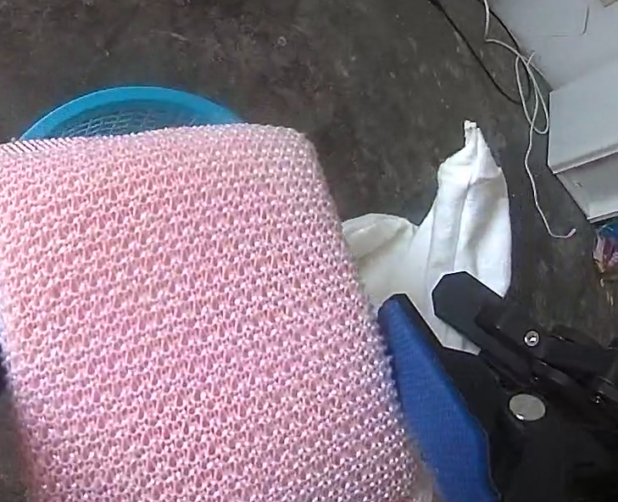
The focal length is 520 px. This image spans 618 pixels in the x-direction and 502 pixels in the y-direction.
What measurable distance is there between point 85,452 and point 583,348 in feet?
0.46

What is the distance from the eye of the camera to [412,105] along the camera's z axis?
0.84 metres

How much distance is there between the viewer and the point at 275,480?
0.310 ft

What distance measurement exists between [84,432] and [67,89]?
0.52 m

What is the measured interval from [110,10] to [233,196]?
1.831ft

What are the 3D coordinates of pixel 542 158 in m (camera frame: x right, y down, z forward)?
(0.551, -0.188, 1.114)

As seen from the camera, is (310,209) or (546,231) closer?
(310,209)

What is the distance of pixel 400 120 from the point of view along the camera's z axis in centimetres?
81.7

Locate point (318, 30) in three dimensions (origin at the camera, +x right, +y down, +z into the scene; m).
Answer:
(0.023, -0.329, 0.742)

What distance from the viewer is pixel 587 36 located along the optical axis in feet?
3.45

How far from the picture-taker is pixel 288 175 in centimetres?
11.7

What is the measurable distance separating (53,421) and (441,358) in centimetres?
7.3

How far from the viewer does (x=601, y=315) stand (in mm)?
1224

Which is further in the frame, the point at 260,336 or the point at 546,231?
the point at 546,231

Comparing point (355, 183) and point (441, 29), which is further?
point (441, 29)

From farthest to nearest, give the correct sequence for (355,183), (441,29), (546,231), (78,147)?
1. (546,231)
2. (441,29)
3. (355,183)
4. (78,147)

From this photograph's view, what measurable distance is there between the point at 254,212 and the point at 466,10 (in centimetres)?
111.2

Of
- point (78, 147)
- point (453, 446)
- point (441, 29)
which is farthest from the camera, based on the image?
point (441, 29)

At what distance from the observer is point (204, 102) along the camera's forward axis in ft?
1.18

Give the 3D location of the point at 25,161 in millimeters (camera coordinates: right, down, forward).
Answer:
(-61, -18, 100)

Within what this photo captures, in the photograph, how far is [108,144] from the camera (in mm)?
107

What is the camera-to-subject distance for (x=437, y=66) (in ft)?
2.99

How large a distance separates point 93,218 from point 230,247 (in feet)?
0.09
